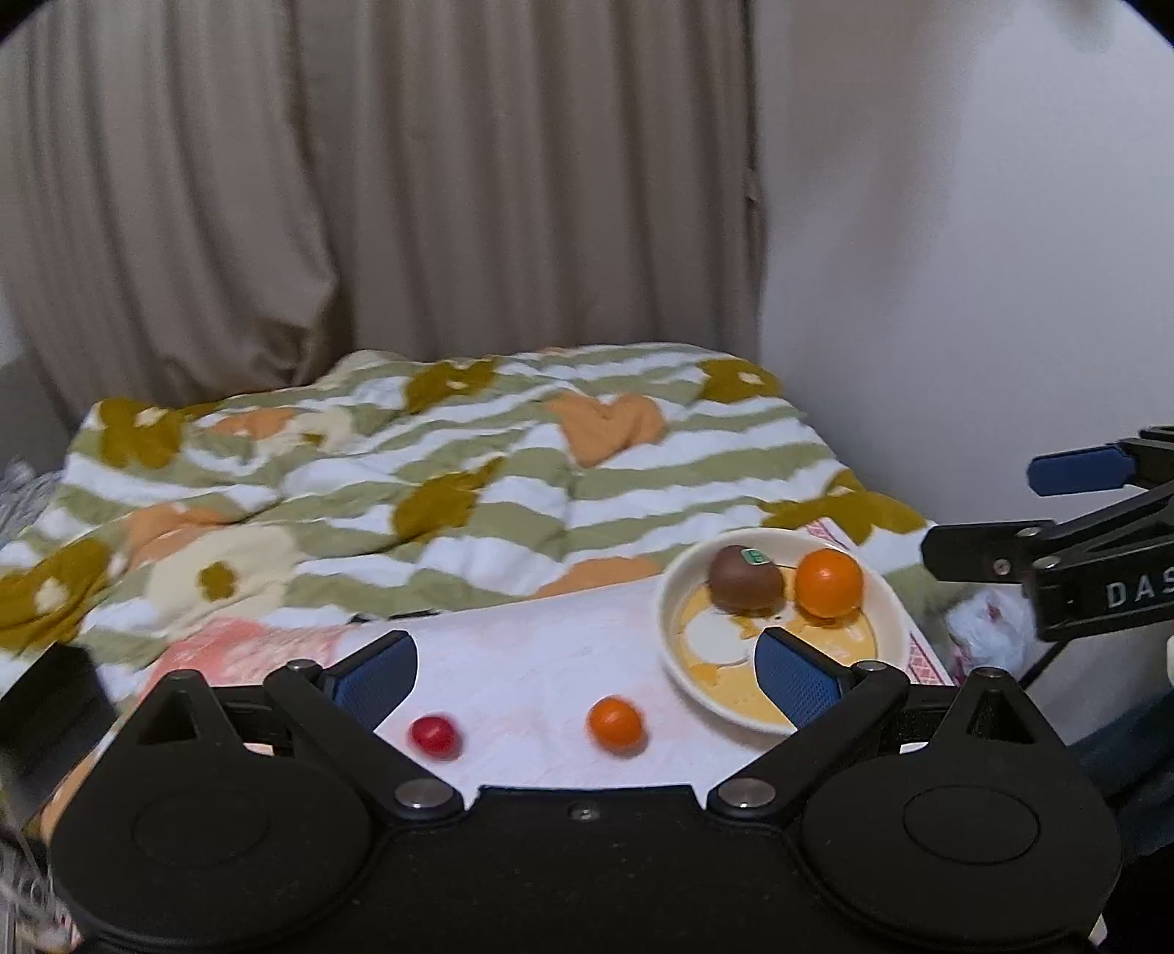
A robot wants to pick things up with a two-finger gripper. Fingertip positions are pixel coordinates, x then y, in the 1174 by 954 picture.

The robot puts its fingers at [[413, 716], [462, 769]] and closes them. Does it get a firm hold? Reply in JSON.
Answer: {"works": true}

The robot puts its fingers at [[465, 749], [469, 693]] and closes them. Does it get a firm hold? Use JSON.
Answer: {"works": false, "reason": "slips"}

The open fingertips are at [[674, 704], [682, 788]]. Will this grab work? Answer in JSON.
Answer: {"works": false, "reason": "misses"}

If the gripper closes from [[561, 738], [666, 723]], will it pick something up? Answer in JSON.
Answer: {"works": true}

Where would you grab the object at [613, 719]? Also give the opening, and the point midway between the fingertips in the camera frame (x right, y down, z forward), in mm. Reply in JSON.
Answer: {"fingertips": [[572, 732], [657, 733]], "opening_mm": 56, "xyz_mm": [19, 145, 340]}

